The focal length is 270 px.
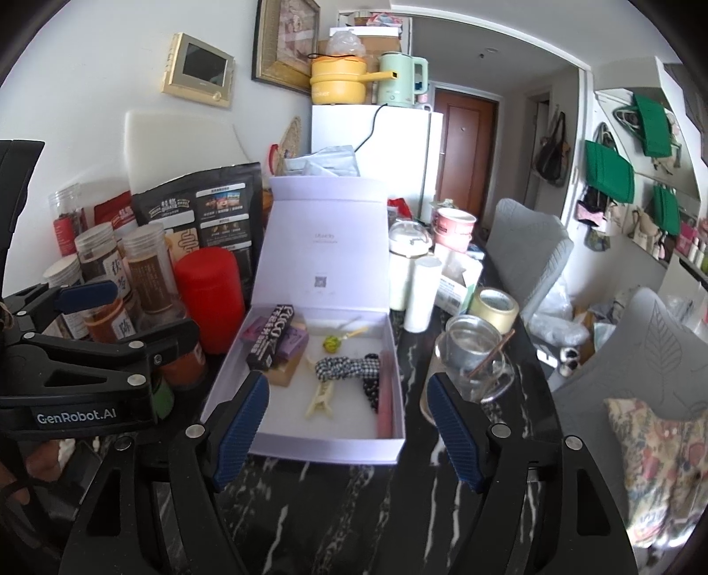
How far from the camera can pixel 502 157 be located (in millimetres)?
2753

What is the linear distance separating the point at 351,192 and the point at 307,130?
81.0 centimetres

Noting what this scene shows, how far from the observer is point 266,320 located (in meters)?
0.402

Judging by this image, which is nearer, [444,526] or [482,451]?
[482,451]

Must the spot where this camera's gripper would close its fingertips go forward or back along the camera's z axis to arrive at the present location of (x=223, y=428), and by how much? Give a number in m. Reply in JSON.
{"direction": "back", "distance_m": 0.049}

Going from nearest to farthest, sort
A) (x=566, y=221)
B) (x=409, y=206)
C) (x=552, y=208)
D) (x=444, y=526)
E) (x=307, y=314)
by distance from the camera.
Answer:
(x=444, y=526) → (x=307, y=314) → (x=409, y=206) → (x=566, y=221) → (x=552, y=208)

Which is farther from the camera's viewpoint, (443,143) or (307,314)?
(443,143)

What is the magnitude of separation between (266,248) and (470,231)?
41.3 centimetres

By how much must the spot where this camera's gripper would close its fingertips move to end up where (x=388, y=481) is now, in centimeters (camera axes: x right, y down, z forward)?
(4.4, 16.6, 12.9)

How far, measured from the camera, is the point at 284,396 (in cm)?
35.1

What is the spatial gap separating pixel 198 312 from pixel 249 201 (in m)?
0.206

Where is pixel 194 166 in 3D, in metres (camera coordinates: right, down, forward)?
(-0.341, -0.302, 0.484)

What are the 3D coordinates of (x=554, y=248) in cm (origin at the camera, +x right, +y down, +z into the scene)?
(47.1, -12.3, 48.4)

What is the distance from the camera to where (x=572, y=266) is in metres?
1.528

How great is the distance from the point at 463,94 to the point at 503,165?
3.810 ft

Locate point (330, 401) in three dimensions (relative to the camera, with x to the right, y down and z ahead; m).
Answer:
(-0.023, 0.133, 0.347)

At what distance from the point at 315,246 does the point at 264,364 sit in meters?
0.237

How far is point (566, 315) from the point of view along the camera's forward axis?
5.084 ft

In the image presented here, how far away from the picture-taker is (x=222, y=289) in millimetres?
357

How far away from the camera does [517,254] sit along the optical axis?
68.4 cm

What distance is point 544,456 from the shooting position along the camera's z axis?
0.063m

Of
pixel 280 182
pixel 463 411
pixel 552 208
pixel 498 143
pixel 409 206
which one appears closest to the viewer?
pixel 463 411

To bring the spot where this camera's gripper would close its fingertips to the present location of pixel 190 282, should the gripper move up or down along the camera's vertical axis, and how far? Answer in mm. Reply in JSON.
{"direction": "up", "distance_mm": 64}

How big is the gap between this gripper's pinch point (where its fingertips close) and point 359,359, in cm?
23.6

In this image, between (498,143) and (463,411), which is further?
(498,143)

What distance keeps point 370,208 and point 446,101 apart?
144.47 inches

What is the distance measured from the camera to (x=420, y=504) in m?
0.232
